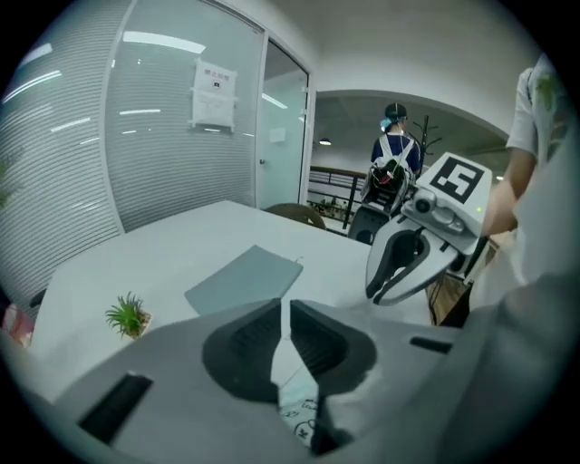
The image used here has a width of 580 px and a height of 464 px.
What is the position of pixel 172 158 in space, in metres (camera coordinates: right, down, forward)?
(-0.691, -0.437, 0.598)

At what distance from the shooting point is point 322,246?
1.373 ft

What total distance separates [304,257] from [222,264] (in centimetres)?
21.3

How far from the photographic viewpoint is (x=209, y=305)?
7.86 inches

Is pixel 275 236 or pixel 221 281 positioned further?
pixel 275 236

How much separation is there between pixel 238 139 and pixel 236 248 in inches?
39.16

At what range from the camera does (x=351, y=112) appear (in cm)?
240.1

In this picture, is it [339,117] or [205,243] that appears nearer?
[205,243]

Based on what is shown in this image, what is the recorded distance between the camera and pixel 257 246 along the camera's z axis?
37.0cm

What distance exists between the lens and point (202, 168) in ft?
2.570

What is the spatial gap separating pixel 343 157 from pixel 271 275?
3.541m

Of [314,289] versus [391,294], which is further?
[314,289]

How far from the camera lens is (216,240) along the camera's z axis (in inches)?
15.67

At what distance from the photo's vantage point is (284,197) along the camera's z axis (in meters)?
2.152

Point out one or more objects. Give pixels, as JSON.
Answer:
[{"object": "person", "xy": [395, 149]}]

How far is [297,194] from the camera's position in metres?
2.107

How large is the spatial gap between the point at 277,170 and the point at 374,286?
2.140 m

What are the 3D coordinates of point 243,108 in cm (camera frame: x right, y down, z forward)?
(-36.8, -98.1, 82.7)
